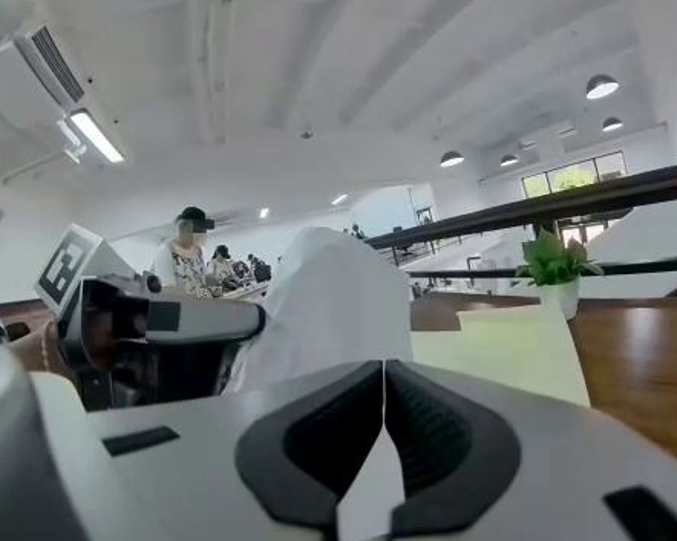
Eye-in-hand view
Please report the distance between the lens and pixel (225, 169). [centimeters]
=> 397.5 centimeters
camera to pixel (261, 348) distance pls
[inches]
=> 6.3 inches
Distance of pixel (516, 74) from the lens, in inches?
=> 95.4 inches
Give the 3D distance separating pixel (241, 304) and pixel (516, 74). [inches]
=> 199.8 inches
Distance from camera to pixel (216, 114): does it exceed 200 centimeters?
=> Yes
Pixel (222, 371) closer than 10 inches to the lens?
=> Yes
